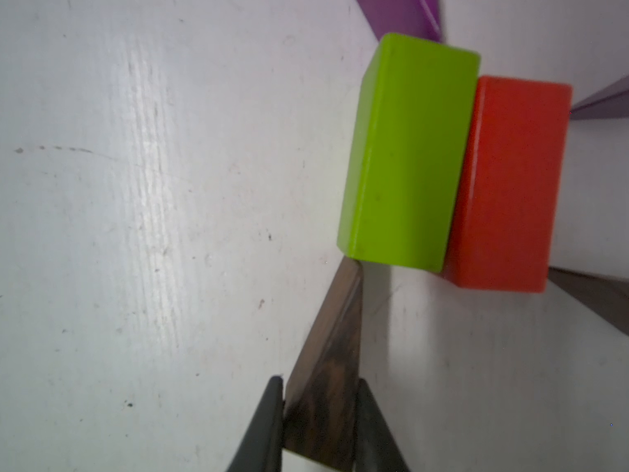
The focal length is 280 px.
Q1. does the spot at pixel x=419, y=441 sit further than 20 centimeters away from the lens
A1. no

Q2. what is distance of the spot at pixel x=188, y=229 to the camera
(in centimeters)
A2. 11.0 centimeters

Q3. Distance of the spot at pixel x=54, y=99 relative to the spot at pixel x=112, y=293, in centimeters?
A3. 7.2 centimeters

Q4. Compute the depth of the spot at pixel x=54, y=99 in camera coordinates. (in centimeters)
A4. 10.4 centimeters

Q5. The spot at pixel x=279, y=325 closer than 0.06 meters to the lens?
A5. no

